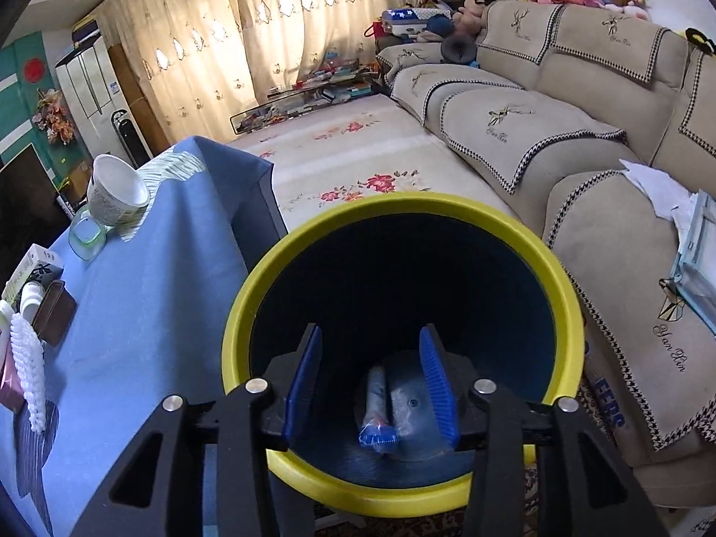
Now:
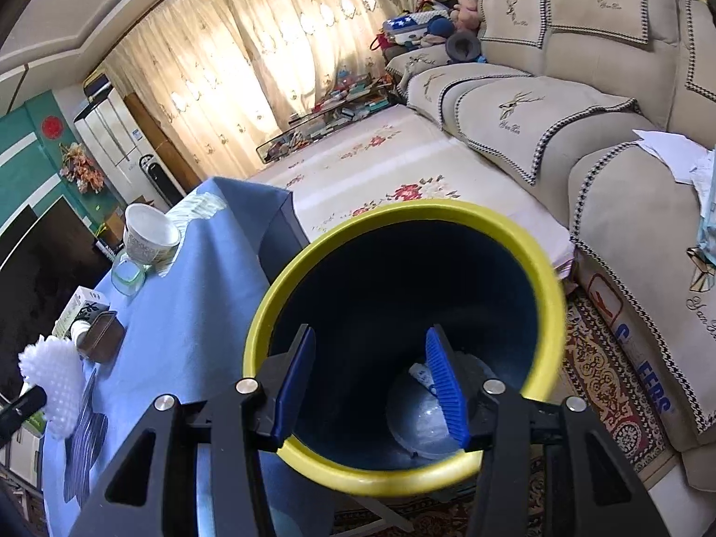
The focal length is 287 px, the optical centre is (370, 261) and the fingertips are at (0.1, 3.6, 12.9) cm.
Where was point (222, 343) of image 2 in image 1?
[193, 326]
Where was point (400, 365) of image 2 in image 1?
[372, 360]
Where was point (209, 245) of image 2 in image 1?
[183, 211]
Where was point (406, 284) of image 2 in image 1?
[398, 279]
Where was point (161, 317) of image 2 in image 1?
[122, 291]
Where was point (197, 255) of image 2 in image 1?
[169, 221]
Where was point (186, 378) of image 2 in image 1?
[156, 365]
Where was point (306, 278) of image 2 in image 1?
[294, 261]
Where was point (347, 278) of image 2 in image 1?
[339, 266]
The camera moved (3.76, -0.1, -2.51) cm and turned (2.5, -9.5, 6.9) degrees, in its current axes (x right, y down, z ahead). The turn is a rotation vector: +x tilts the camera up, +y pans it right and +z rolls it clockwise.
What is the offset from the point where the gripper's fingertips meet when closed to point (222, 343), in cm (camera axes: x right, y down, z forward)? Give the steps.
In image 1: (193, 326)
Lens distortion: significant, but it mostly cancels in the depth
Corrected for the turn = (193, 326) rotated by (-2.5, 9.5, -6.9) degrees = (260, 350)
Disparity in x = 260 - 222 = 38 px
Pixels from centre = 260 - 370 = -110 px
Depth = (focal length * move right - pixels from centre * move ahead) / disparity = (287 * 3.76 - (-110) * (-2.51)) / 38 = (1079.12 - 276.1) / 38 = 803.02 / 38 = 21.1 cm
Right of the camera: about -12.4 cm
Down from the camera: about 6.9 cm
Offset = (right, down, depth) - fingertips = (-12.4, 6.9, 21.1) - (0.1, 3.6, 12.9) = (-12.5, 3.3, 8.2) cm
Would closing now pinch that exact spot? no
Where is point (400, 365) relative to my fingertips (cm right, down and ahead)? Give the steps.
In image 1: (372, 360)
Lens distortion: small
Corrected for the turn = (372, 360) rotated by (-2.5, 9.5, -6.9) degrees = (434, 372)
Disparity in x = 434 - 400 = 34 px
Pixels from centre = 434 - 370 = 64 px
Depth = (focal length * move right - pixels from centre * move ahead) / disparity = (287 * 3.76 - 64 * (-2.51)) / 34 = (1079.12 - (-160.64)) / 34 = 1239.76 / 34 = 36.5 cm
Right of the camera: about 4.1 cm
Down from the camera: about 14.0 cm
Offset = (right, down, depth) - fingertips = (4.1, 14.0, 36.5) - (0.1, 3.6, 12.9) = (4.0, 10.4, 23.6) cm
Would closing now pinch that exact spot? no
